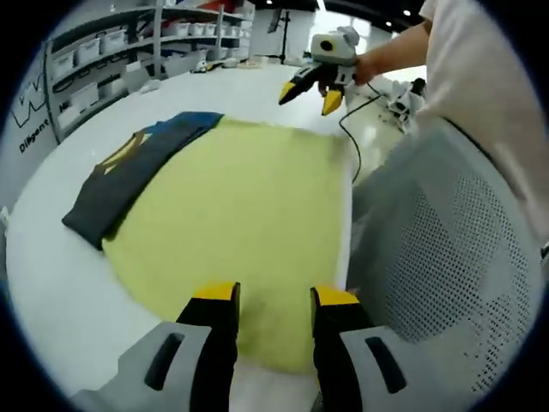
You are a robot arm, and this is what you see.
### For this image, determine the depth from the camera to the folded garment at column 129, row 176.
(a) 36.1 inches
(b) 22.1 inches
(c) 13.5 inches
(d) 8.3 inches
(d)

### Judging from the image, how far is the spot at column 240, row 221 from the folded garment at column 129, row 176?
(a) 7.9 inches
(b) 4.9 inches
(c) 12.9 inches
(a)

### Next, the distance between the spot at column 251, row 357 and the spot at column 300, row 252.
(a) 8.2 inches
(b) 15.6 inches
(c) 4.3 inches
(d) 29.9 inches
(c)

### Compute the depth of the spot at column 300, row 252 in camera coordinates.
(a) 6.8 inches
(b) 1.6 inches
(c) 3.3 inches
(a)

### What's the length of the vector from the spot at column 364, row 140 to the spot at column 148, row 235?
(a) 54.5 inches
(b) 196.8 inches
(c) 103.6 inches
(c)

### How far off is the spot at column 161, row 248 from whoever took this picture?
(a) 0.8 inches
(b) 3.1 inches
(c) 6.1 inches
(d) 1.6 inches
(c)

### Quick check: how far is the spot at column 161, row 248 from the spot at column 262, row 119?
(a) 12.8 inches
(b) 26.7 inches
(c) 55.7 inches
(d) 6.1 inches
(a)

